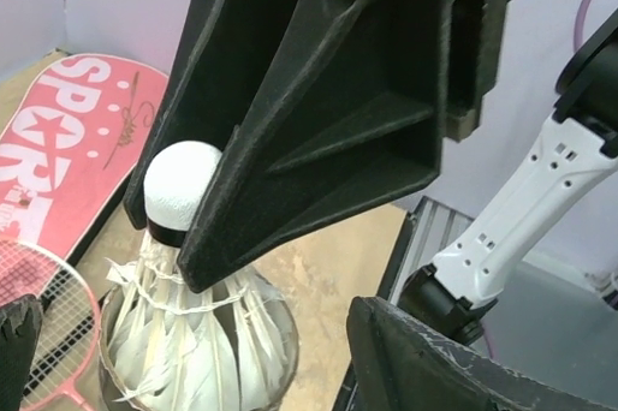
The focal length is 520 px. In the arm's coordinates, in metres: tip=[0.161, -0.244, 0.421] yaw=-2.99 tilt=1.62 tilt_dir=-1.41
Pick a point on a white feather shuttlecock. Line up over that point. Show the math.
White feather shuttlecock: pixel (201, 371)
Where the gripper would land: (205, 307)
Error right in the picture ≈ 0.001 m
Error up in the picture ≈ -0.011 m
Picture right, in the arm's axes = (cos(yaw), sin(yaw)) = (cos(-2.99), sin(-2.99)) = (-0.989, -0.151)
Picture up, in the arm's axes = (-sin(yaw), cos(yaw)) = (0.151, -0.989)
Move = error right × picture right + error up × picture up = 0.001 × (-0.989, -0.151) + (-0.011) × (0.151, -0.989) = (-0.003, 0.011) m
Target = tip + move = (0.161, -0.244) + (-0.003, 0.011) = (0.158, -0.233) m
Length of the move = √((-0.003)² + 0.011²) = 0.011 m
Lined up to begin with (within 0.02 m)? 0.011 < 0.02, so yes
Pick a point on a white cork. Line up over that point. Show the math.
White cork: pixel (180, 172)
Where the gripper would land: (205, 307)
Error right in the picture ≈ -0.011 m
Error up in the picture ≈ 0.019 m
Picture right, in the arm's axes = (cos(yaw), sin(yaw)) = (cos(-2.99), sin(-2.99)) = (-0.989, -0.151)
Picture up, in the arm's axes = (-sin(yaw), cos(yaw)) = (0.151, -0.989)
Move = error right × picture right + error up × picture up = -0.011 × (-0.989, -0.151) + 0.019 × (0.151, -0.989) = (0.014, -0.017) m
Target = tip + move = (0.161, -0.244) + (0.014, -0.017) = (0.175, -0.261) m
Length of the move = √(0.014² + (-0.017)²) = 0.022 m
Lined up to begin with (within 0.02 m)? 0.022 ≥ 0.02, so no
